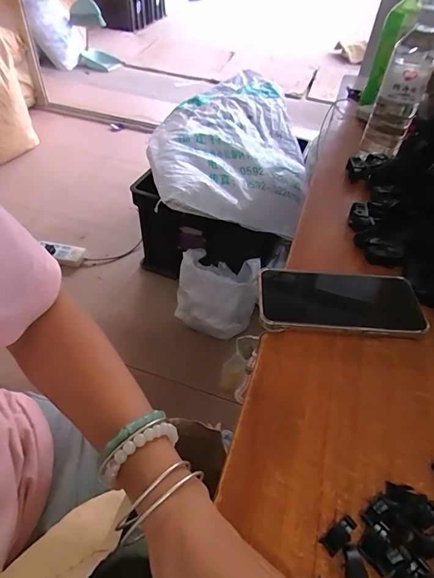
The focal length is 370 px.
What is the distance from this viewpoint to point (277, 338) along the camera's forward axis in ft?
1.151

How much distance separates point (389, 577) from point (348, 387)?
0.132 meters

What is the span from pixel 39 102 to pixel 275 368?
7.674ft

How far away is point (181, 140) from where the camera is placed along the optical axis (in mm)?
848

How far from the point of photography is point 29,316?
0.260 metres

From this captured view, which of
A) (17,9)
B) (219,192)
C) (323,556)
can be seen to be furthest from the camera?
(17,9)

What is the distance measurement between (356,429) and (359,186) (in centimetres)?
38.4

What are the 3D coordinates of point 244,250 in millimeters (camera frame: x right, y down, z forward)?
(76, -107, 1018)

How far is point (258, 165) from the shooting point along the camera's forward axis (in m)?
0.855

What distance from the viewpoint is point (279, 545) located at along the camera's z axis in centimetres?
24.0

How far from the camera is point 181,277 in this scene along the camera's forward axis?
40.95 inches

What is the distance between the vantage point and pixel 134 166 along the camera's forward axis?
171.2 centimetres

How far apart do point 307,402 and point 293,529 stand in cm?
9.4

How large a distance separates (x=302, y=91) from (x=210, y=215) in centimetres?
221.2

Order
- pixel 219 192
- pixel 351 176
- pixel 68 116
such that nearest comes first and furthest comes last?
pixel 351 176 → pixel 219 192 → pixel 68 116

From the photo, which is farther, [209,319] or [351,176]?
[209,319]

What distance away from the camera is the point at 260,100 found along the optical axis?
1058 mm

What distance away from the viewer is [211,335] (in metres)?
1.082

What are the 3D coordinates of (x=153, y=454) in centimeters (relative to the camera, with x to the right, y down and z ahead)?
(-3.9, 10.3, 22.6)

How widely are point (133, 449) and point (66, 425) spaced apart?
20.3 centimetres

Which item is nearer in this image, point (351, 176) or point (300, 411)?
point (300, 411)

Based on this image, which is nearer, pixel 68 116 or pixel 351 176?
pixel 351 176

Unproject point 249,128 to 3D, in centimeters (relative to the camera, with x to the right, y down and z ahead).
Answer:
(8.6, -43.0, 97.5)
